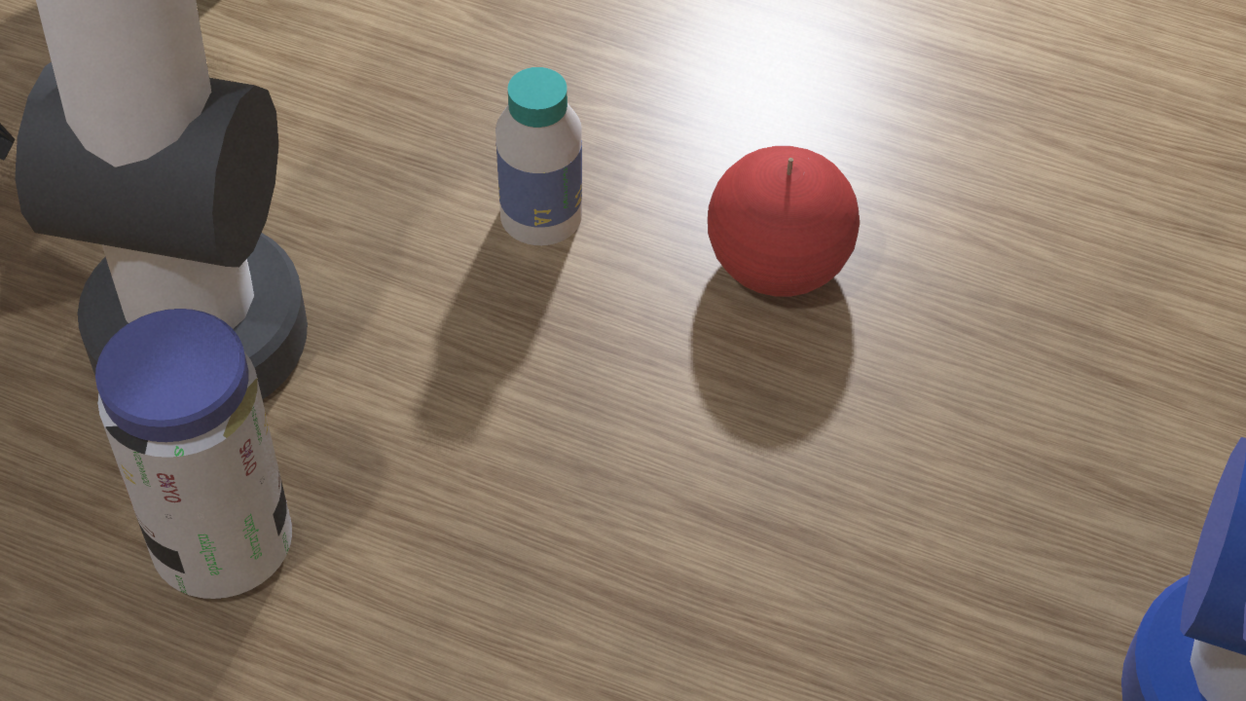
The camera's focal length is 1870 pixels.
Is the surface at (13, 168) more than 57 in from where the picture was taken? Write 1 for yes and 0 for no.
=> 0
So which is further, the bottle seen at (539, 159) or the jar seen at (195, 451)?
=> bottle
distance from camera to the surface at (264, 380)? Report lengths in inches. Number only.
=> 36.6
